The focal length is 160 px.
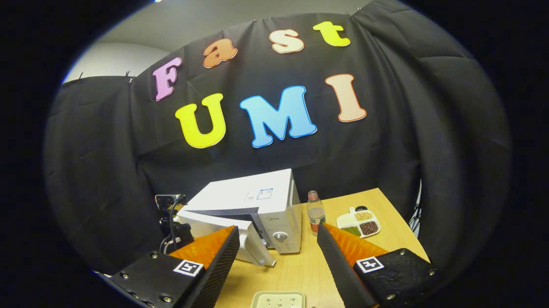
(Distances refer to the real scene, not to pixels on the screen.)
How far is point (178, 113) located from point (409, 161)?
4.472ft

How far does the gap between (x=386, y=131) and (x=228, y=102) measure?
84.9 cm

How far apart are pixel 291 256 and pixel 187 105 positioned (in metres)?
0.983

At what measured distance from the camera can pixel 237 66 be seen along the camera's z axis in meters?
0.713

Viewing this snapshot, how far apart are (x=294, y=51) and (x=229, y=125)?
581mm

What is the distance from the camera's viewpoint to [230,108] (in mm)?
764

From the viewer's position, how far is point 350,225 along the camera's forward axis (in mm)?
482

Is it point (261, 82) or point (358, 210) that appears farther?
point (261, 82)

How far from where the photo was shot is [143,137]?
0.818m

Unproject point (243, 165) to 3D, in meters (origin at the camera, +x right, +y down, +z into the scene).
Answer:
(-0.168, 0.069, 0.822)

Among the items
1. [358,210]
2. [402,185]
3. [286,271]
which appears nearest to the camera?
[286,271]

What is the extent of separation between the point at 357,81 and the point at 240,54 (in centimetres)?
64.9

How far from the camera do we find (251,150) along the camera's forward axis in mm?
798

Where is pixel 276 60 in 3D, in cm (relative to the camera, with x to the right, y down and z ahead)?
(0.9, -55.8, 68.8)

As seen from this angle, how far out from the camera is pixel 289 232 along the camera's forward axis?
39.8 cm

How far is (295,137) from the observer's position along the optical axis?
75.4 centimetres

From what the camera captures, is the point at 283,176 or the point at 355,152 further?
the point at 355,152

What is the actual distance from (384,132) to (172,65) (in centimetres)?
136.4

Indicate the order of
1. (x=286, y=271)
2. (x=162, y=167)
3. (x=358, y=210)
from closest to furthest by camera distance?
(x=286, y=271) < (x=358, y=210) < (x=162, y=167)

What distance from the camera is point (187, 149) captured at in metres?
0.827

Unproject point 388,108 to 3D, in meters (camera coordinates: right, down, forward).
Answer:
(0.600, -0.285, 0.644)

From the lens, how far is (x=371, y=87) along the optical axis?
25.32 inches
